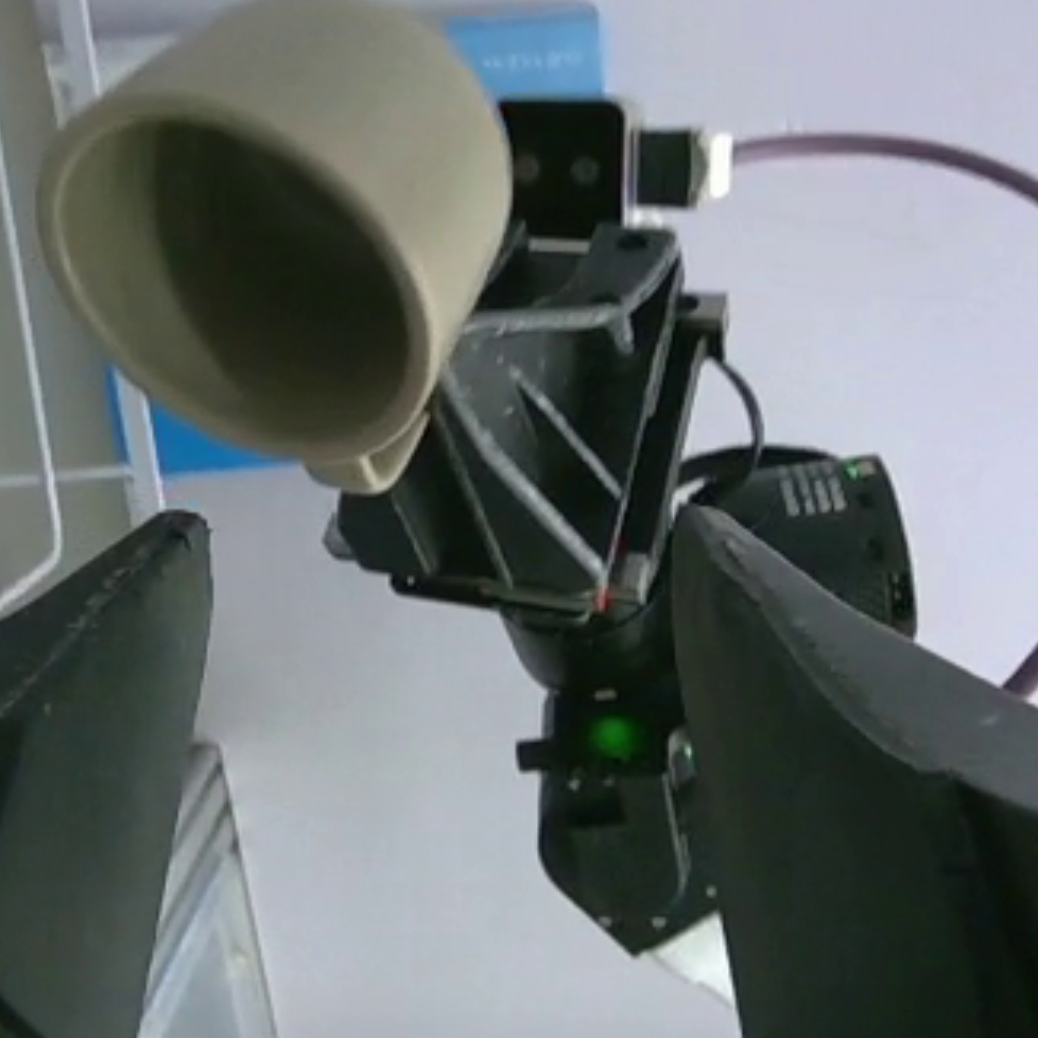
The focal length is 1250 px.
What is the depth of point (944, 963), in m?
0.07
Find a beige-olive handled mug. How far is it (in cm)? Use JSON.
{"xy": [272, 214], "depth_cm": 21.2}
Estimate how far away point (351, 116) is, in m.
0.17
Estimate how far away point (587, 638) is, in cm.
35.1
